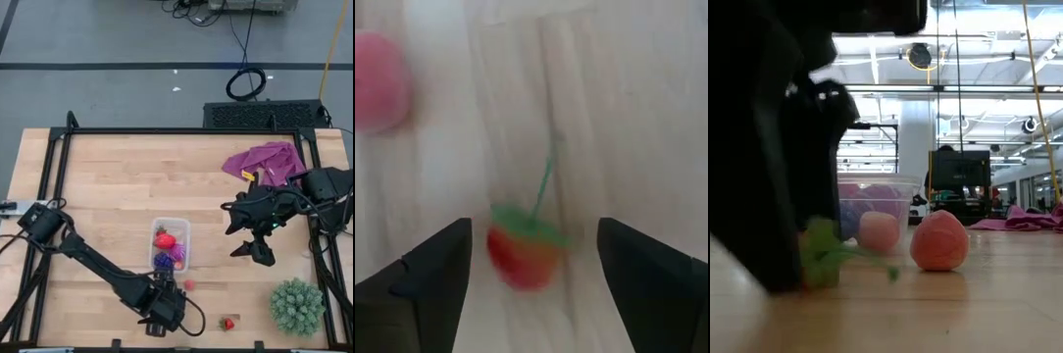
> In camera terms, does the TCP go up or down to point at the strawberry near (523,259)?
down
